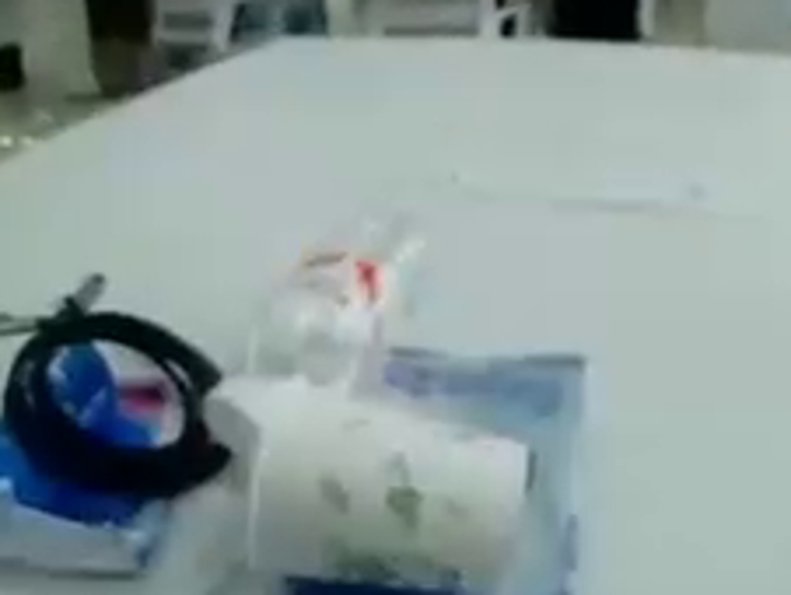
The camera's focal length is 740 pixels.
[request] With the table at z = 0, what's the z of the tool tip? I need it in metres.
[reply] Approximately 0.122 meters.
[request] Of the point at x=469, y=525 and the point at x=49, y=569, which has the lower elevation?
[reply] The point at x=49, y=569.
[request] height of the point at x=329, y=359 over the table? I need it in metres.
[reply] Approximately 0.028 meters.
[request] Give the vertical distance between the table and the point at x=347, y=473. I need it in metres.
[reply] Approximately 0.070 meters.
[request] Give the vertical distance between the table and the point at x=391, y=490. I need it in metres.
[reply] Approximately 0.065 meters.
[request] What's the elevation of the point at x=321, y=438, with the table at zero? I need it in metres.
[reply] Approximately 0.077 meters.
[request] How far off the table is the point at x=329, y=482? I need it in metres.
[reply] Approximately 0.069 meters.
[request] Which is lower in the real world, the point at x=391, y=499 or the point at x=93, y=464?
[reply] The point at x=93, y=464.
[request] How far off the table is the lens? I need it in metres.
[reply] Approximately 0.224 meters.
